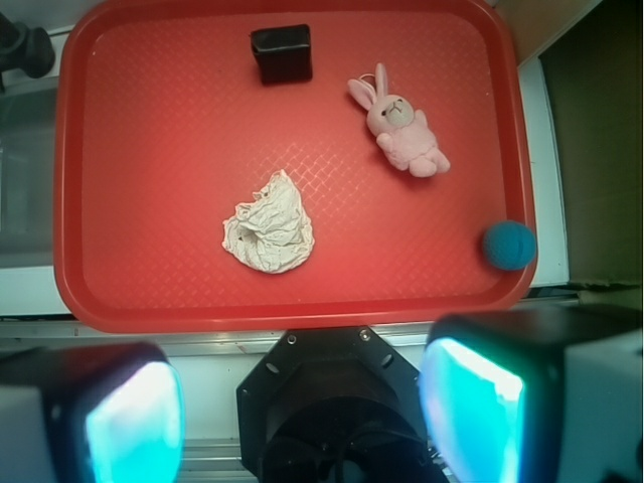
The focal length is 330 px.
How much distance separates the camera from pixel 478,58?
30.2 cm
Is pixel 66,152 nearer than 50 cm to the camera or not?
yes
What's the depth of pixel 355,39 in this frame?
29.6 cm
Given 10 cm, is pixel 59,178 nearer the camera than that?
no
Distance of pixel 315,52 from the lens?
29.4 cm
the depth at pixel 155,239?
27.9 cm
